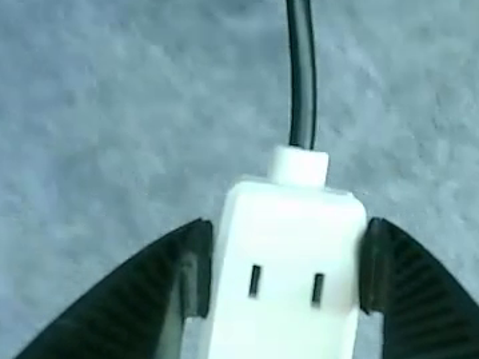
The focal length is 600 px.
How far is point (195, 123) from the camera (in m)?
0.184
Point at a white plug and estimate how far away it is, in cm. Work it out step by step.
Location: (284, 311)
Edge pixels: (213, 286), (358, 308)
Size in the image = sqrt((358 - 213)^2 + (308 - 286)^2) = 147 px
Real size ≈ 2.9 cm
Depth = focal length * real size / size in the image = 600 * 2.9 / 147 = 11.8 cm
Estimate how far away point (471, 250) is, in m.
0.204
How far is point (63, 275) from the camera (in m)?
0.208
